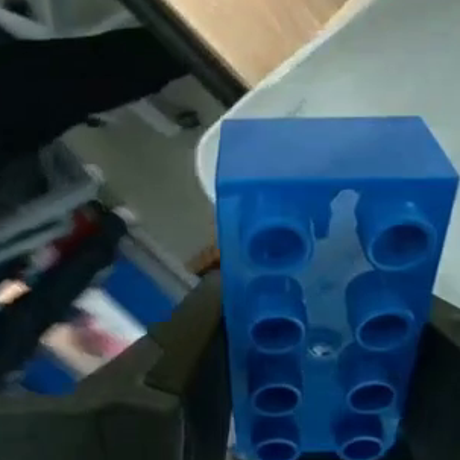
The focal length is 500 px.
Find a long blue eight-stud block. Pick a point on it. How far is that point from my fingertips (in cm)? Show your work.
Where the fingertips would meet: at (313, 295), depth ≈ 10.9 cm
Long blue eight-stud block: at (331, 315), depth ≈ 7.8 cm
Ahead = object depth - fingertip depth = 7.8 - 10.9 = -3.1 cm
Right of the fingertips ≈ 0.0 cm
Down from the fingertips ≈ -0.2 cm
Total distance = √(ahead² + right² + down²) = √((-3.1)² + 0.0² + (-0.2)²) = 3.1 cm
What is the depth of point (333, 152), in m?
0.072
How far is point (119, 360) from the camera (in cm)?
6.8
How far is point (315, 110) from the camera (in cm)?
22.9
